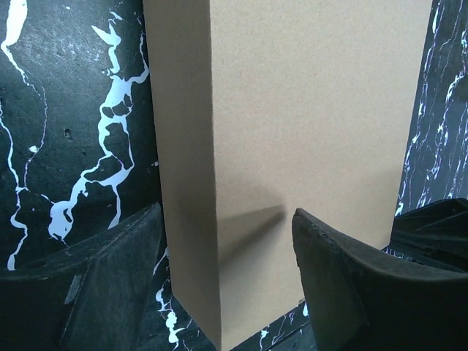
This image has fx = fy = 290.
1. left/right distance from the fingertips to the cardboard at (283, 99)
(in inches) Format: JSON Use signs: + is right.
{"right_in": 1.0}
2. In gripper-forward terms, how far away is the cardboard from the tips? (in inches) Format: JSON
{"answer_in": 1.2}
